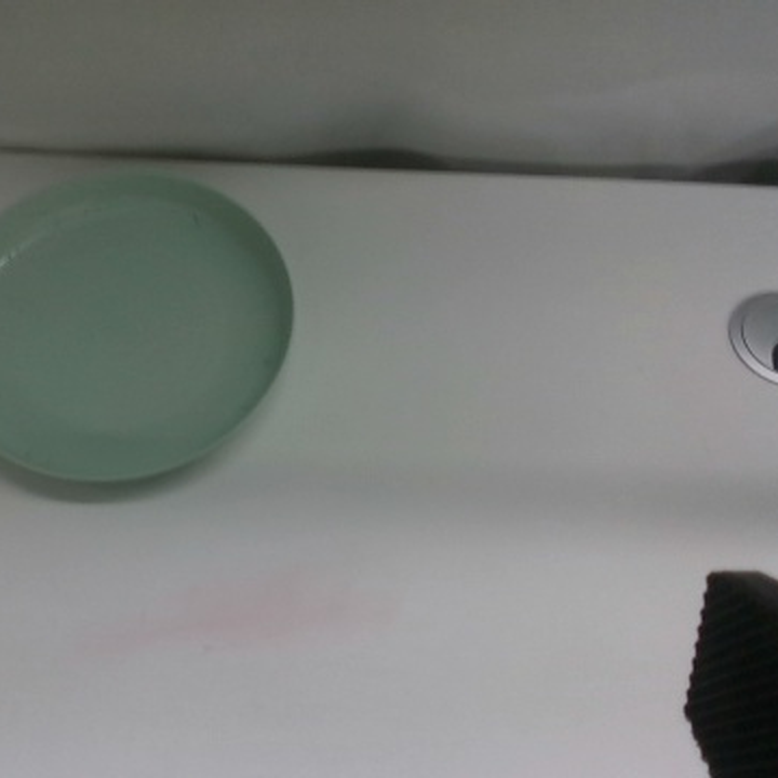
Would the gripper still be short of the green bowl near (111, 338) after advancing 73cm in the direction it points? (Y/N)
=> N
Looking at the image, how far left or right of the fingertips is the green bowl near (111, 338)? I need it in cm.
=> Best guess: 8.9cm left.
